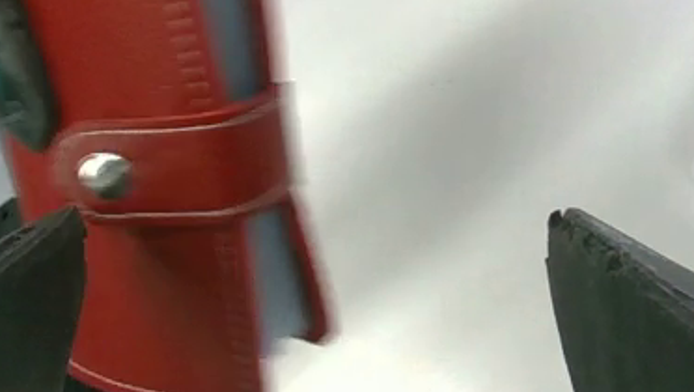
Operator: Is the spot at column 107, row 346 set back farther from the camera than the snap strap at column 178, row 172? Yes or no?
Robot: yes
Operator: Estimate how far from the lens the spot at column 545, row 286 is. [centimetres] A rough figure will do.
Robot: 39cm
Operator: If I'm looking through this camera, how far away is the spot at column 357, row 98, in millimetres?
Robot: 469mm
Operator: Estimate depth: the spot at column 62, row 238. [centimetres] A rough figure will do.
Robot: 13cm
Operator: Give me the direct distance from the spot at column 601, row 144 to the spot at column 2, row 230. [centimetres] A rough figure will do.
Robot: 37cm
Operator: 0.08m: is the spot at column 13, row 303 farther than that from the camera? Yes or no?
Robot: yes
